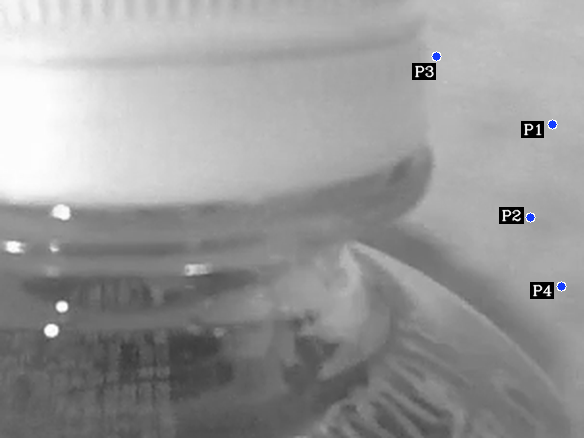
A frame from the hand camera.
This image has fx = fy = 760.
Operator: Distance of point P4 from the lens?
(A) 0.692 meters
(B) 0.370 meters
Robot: A
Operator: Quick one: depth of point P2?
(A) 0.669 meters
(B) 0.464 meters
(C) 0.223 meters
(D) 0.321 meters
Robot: A
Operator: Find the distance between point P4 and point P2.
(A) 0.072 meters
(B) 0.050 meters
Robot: A
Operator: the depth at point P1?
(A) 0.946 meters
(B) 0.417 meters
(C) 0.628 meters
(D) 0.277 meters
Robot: C
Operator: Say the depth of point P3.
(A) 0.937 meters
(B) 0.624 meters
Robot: B
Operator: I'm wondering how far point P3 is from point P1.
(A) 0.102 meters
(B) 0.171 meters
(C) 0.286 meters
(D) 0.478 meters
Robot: A
